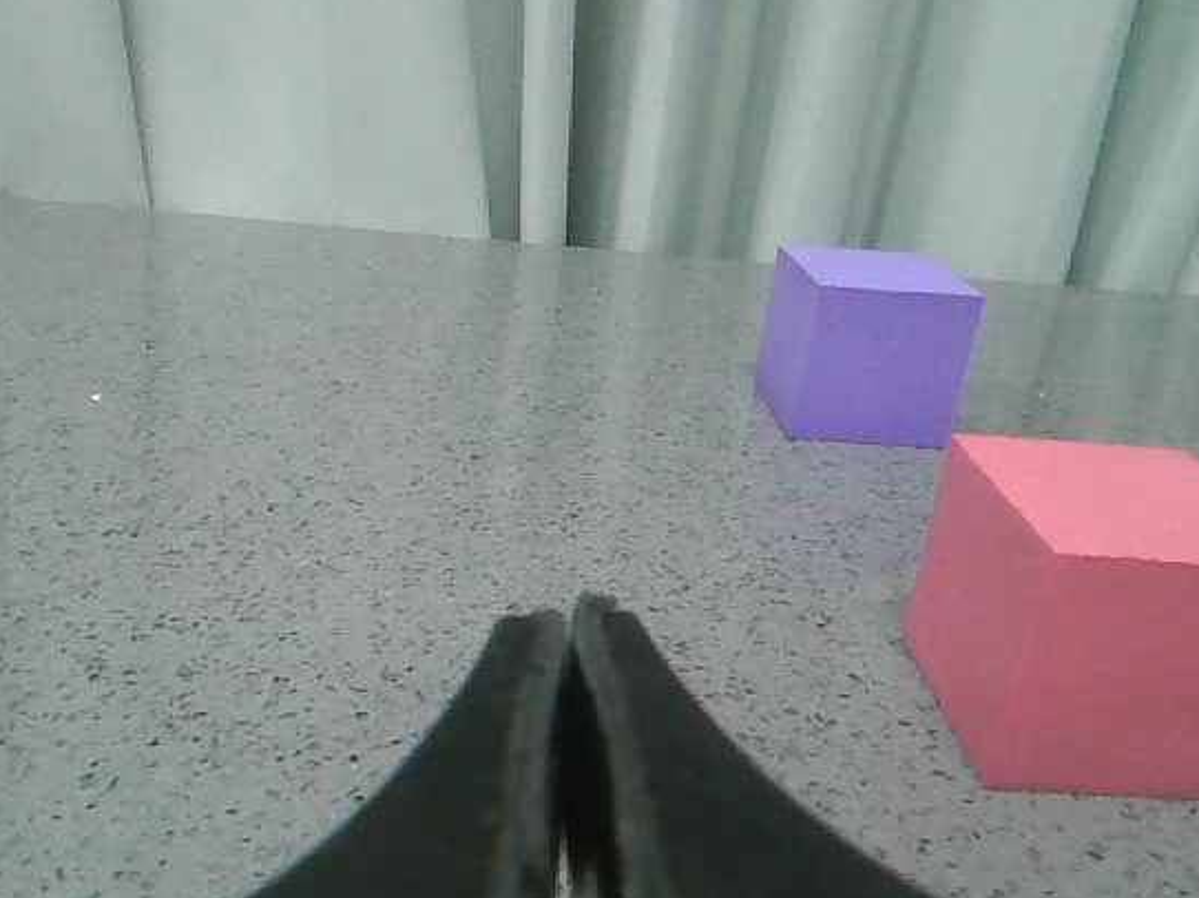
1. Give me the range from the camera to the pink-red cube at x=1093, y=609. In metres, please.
0.218 m.
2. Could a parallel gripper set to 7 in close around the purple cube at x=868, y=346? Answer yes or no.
Yes.
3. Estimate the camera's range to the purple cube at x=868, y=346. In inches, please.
15.4 in.
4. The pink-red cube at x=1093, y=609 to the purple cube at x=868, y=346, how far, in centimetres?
18.4 cm.
